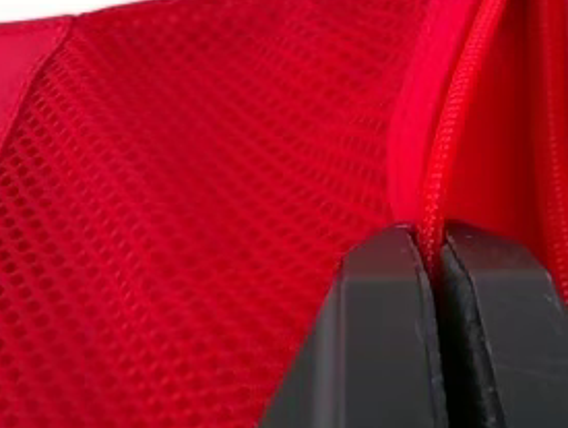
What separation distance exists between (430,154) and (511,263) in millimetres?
31

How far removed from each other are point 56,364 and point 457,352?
92 mm

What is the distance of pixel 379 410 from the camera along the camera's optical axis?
63 mm

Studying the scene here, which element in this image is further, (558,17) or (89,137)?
(89,137)

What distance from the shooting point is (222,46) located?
0.169 metres

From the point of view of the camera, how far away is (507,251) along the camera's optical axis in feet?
0.265

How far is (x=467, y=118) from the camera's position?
112mm

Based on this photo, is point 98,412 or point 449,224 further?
point 98,412

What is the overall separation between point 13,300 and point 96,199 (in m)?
0.024

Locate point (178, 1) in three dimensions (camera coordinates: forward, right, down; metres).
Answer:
(0.177, -0.023, -0.046)

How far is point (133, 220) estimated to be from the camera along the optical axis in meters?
0.155

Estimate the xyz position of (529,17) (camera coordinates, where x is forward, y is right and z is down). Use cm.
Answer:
(12.6, 4.0, -3.1)

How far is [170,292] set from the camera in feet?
0.469

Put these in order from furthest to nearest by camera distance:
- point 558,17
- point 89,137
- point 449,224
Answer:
point 89,137, point 558,17, point 449,224

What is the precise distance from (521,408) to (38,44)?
0.161 m

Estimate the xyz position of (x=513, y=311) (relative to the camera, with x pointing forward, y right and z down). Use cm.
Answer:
(6.9, 2.0, 0.9)

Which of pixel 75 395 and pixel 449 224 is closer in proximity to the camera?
pixel 449 224

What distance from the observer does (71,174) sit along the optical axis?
16.7 cm

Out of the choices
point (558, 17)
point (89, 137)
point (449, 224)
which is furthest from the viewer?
point (89, 137)

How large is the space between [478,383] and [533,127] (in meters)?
0.064

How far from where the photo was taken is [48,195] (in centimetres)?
16.6

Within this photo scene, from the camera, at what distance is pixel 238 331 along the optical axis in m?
0.133

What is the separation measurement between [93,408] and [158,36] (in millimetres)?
80
